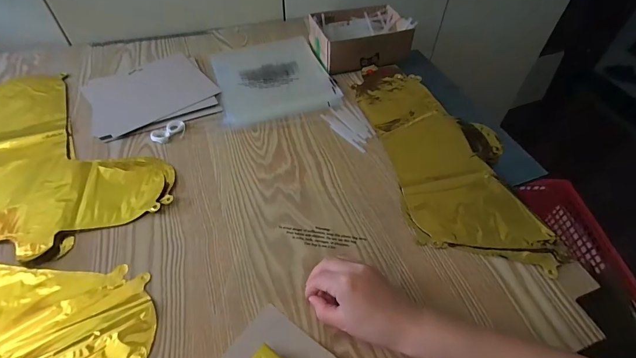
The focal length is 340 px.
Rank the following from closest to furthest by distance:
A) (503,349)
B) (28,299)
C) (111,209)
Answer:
(503,349) → (28,299) → (111,209)

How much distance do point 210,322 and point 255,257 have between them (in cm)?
8.4

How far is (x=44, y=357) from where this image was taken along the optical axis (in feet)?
1.133

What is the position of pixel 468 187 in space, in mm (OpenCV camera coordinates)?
(213, 11, 472)

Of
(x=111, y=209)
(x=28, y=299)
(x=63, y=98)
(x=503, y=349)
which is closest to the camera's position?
(x=503, y=349)

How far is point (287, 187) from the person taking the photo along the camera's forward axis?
19.07 inches

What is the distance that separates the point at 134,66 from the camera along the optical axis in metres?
0.666

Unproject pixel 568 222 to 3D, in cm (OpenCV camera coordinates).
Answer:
(62.8, 10.8, 83.3)

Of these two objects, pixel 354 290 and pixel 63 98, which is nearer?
pixel 354 290

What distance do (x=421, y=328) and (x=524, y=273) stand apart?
19.0 centimetres

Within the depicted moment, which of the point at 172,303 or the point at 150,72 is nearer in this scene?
the point at 172,303

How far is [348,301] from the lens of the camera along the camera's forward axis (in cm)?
31.8

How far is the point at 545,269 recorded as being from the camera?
15.90 inches

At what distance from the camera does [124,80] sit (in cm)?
63.2

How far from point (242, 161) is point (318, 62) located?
0.945 ft

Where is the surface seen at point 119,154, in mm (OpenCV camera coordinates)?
(-306, -38, 523)

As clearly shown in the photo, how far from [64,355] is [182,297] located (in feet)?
0.377

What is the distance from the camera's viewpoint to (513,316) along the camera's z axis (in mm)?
373

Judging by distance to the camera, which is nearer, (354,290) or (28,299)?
(354,290)

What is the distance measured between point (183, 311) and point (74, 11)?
66.2 cm

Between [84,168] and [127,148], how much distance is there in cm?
6.4

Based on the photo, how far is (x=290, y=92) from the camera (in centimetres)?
62.1

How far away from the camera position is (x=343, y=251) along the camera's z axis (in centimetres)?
41.9
